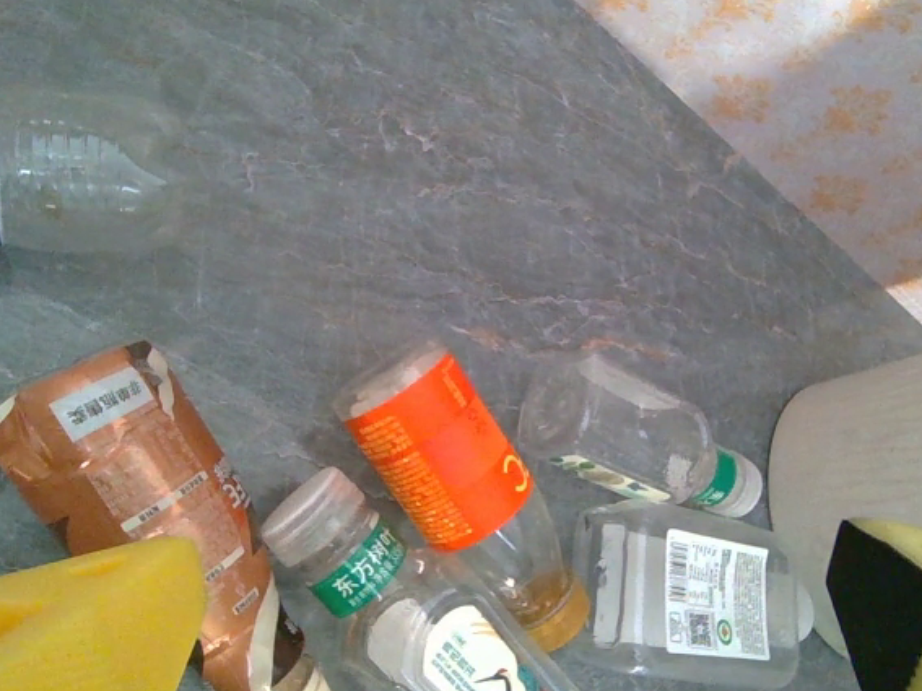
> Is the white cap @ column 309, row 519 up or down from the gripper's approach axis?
Down.
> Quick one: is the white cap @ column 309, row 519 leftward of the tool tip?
Yes.
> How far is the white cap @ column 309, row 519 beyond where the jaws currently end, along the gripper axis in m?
0.12 metres.
